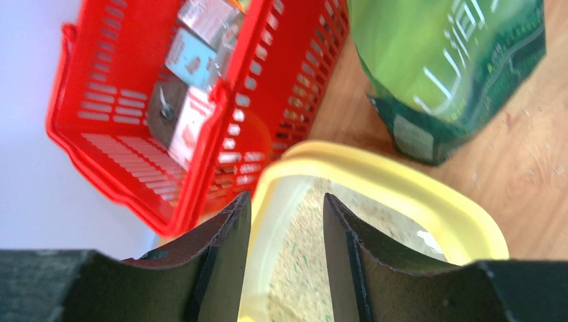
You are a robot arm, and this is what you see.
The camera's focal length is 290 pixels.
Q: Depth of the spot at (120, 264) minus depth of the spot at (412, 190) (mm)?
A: Estimated -237 mm.
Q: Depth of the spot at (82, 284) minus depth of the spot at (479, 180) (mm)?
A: Estimated -321 mm.
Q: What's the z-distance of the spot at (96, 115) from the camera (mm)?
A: I'd say 450 mm.
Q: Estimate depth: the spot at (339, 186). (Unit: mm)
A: 438 mm from the camera.
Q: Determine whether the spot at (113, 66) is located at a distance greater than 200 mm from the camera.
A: yes
